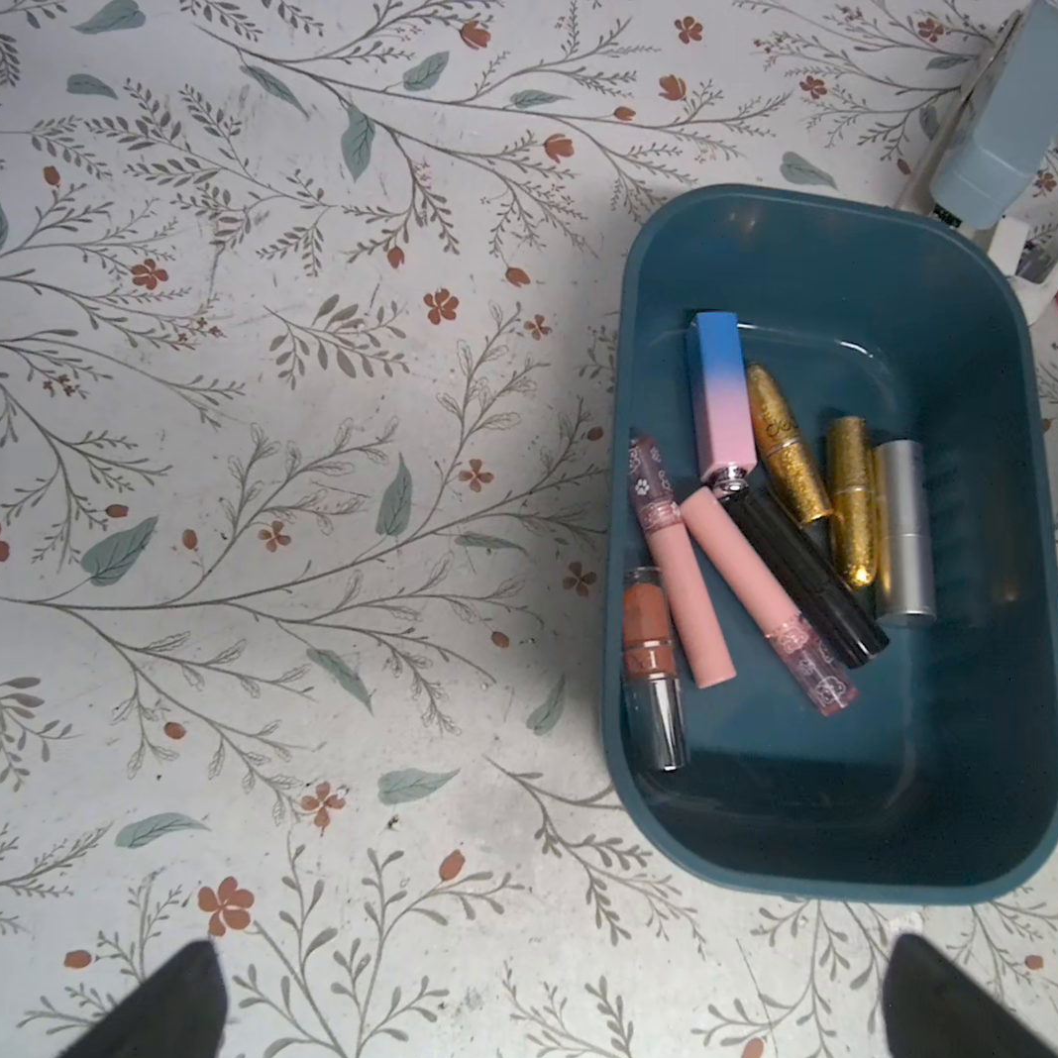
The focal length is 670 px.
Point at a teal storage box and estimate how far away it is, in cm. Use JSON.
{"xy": [908, 798], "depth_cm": 27.8}
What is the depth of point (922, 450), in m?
0.30
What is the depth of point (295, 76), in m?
0.33
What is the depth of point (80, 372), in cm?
28.2
